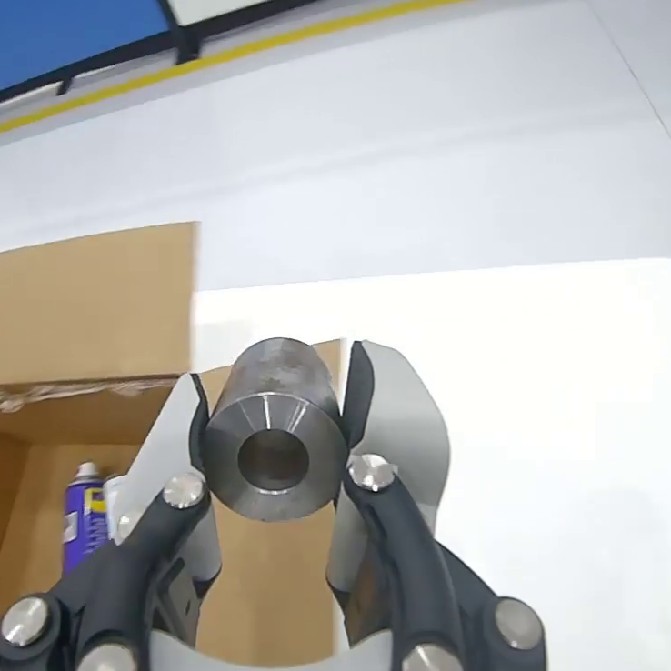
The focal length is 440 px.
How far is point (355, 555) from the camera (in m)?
0.091
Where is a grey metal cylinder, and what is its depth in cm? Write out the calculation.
Pixel: (273, 446)
Edges: (205, 445), (339, 417)
Span in the image = sqrt((339 - 205)**2 + (445 - 417)**2) = 137 px
Real span ~ 3.3 cm
Depth = focal length * real span / span in the image = 440 * 3.3 / 137 = 10.6 cm
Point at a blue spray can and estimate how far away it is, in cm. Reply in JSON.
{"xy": [87, 529], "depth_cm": 42.0}
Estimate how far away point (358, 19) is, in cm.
183.7
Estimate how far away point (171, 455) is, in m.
0.099
